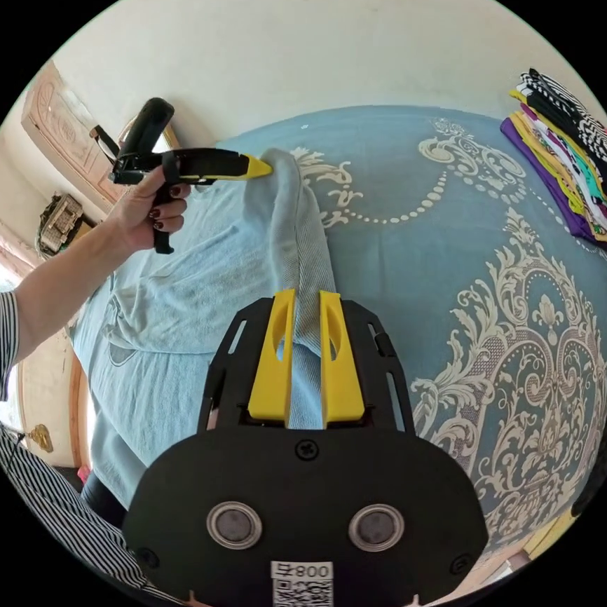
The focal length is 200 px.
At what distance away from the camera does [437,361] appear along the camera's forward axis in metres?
0.167

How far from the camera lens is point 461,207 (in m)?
0.217

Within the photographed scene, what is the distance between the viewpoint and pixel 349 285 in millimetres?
230

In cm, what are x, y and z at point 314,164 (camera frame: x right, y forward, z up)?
(2.3, 35.4, 29.5)

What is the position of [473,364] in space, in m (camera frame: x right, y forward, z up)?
(0.176, 0.152, -0.064)

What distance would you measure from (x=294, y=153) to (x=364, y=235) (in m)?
0.332

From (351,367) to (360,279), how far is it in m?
0.172

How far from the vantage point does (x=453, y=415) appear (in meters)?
0.141

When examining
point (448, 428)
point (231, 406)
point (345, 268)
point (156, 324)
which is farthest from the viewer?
point (156, 324)

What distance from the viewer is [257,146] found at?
484 mm

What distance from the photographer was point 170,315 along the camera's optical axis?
12.13 inches

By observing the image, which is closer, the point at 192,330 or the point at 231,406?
the point at 231,406

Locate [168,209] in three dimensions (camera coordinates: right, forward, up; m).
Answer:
(-0.156, 0.178, 0.106)

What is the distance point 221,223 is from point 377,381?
0.400 m

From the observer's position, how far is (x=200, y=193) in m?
0.448

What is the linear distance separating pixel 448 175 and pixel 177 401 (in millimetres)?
585

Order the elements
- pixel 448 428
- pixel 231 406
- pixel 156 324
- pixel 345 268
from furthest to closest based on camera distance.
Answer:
pixel 156 324 > pixel 345 268 > pixel 448 428 > pixel 231 406

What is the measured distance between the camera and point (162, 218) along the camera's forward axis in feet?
0.592

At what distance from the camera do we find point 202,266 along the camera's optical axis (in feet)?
1.066

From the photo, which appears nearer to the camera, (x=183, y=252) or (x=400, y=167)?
(x=400, y=167)

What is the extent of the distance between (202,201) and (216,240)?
0.677 feet

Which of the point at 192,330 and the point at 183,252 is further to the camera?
the point at 183,252
